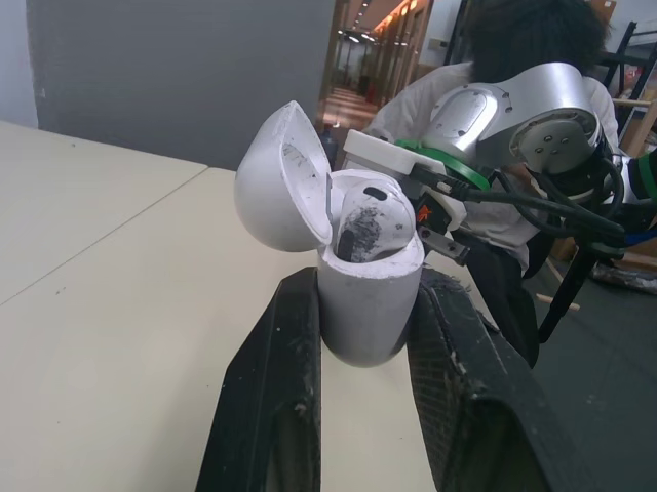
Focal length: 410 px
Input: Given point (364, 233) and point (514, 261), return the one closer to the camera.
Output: point (364, 233)
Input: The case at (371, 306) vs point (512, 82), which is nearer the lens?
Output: case at (371, 306)
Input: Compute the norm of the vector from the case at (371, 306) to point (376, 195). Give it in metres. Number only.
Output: 0.020
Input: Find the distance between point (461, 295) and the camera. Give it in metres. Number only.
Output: 0.075
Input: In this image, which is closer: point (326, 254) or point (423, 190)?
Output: point (326, 254)
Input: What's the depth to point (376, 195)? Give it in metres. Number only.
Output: 0.075
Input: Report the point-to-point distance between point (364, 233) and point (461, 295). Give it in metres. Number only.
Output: 0.022
